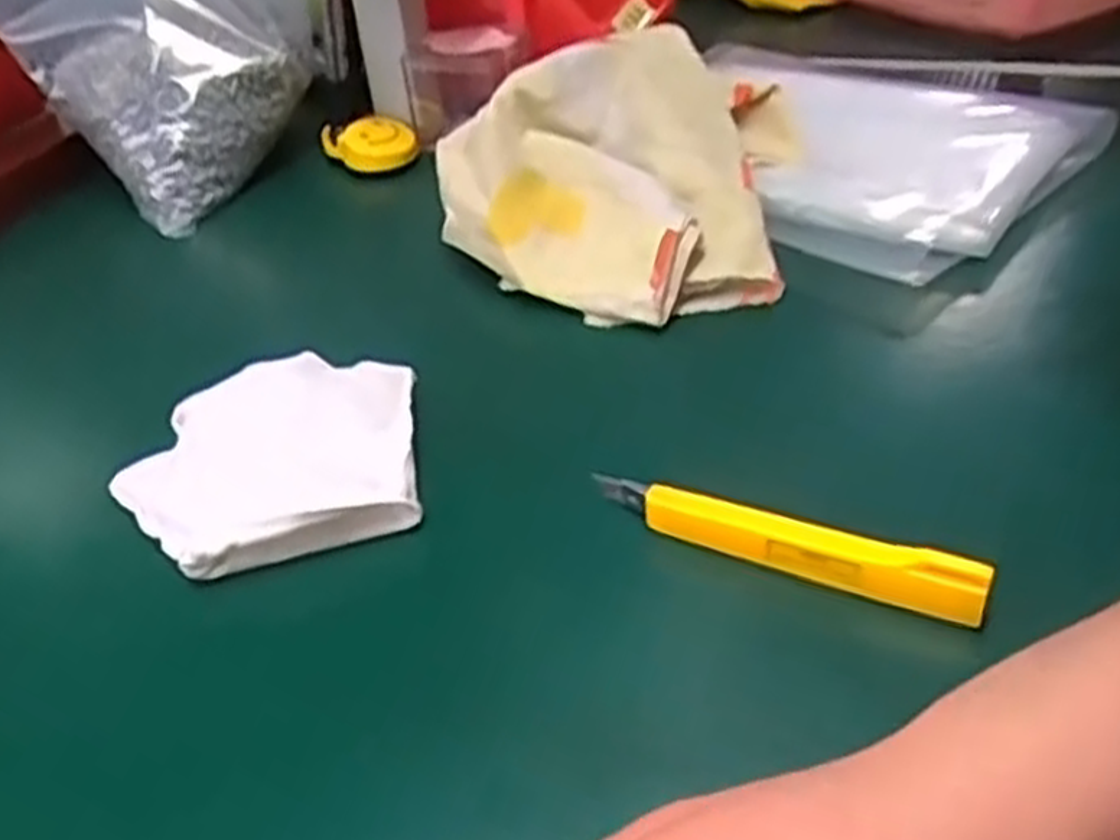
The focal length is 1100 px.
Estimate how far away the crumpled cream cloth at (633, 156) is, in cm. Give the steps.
Edges: (435, 147), (787, 147)
Actual size ≈ 16.6 cm
Size in pixels = 787 − 435 = 352 px
Depth = focal length × actual size / size in pixels = 1100 × 16.6 / 352 = 51.9 cm
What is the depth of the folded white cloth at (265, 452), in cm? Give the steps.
Edges: (110, 493), (414, 415)
Actual size ≈ 11.7 cm
Size in pixels = √((414 − 110)² + (493 − 415)²) = 314 px
Depth = focal length × actual size / size in pixels = 1100 × 11.7 / 314 = 41.0 cm
